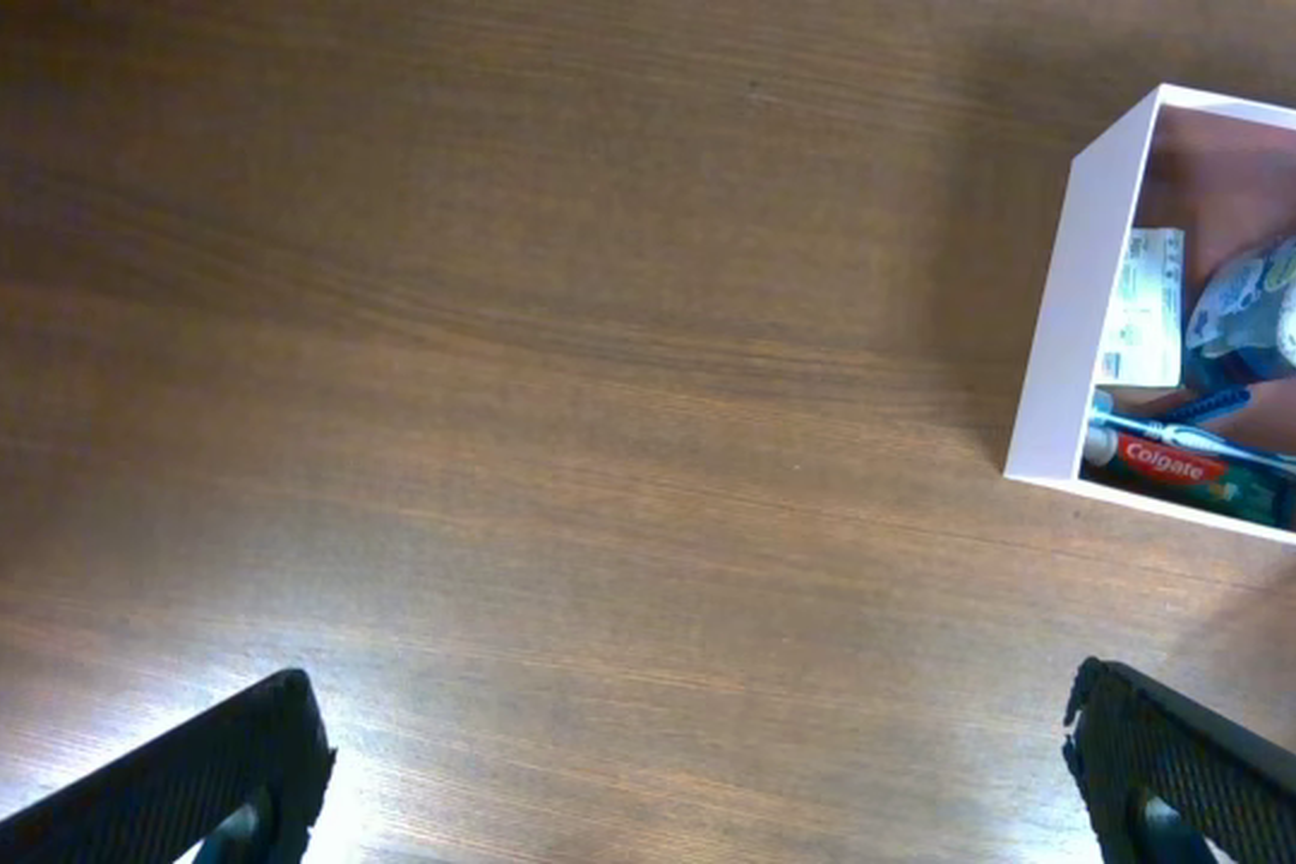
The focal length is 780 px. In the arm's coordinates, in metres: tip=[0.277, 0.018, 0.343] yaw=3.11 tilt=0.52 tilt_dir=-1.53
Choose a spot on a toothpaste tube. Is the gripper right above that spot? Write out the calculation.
Toothpaste tube: pixel (1189, 478)
Going straight down, the gripper lands at: (733, 530)
Offset right in the image: about 0.255 m
Offset up in the image: about 0.032 m
Image right, in the arm's axes = (cos(yaw), sin(yaw)) = (cos(3.11), sin(3.11)) = (-1.000, 0.032)
Image up, in the arm's axes = (-sin(yaw), cos(yaw)) = (-0.032, -1.000)
Move = offset right * image right + offset up * image up = 0.255 * (-1.000, 0.032) + 0.032 * (-0.032, -1.000) = (-0.256, -0.024) m
Target = tip + move = (0.277, 0.018) + (-0.256, -0.024) = (0.021, -0.006) m
Distance to move = sqrt((-0.256)^2 + (-0.024)^2) = 0.257 m
Lined up (within 0.02 m)? 0.257 >= 0.02, so no
